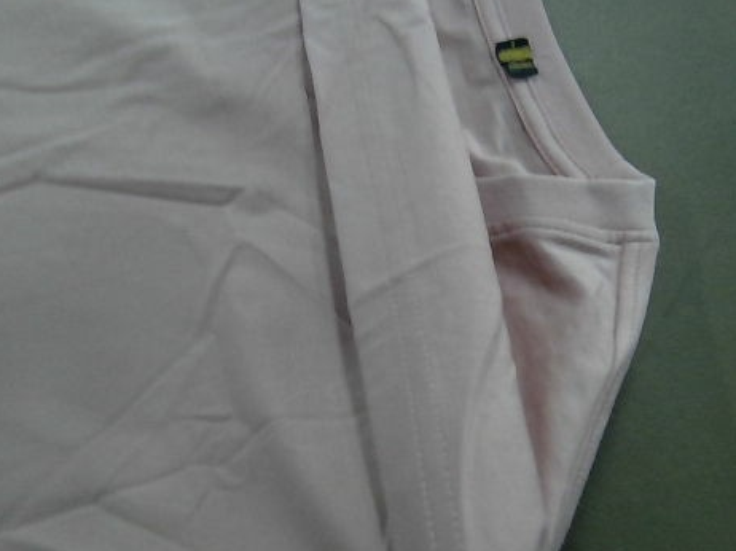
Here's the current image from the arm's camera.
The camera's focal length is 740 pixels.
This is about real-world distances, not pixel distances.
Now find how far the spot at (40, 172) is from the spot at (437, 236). The real-world distance between the spot at (437, 236) and the spot at (40, 172) is approximately 14.1 centimetres.
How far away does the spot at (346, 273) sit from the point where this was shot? From the look of it, the spot at (346, 273) is 23.7 centimetres from the camera.
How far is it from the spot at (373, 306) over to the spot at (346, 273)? The estimated distance from the spot at (346, 273) to the spot at (373, 306) is 1.5 centimetres.
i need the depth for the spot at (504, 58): From where the picture was taken, the spot at (504, 58) is about 26.0 centimetres away.
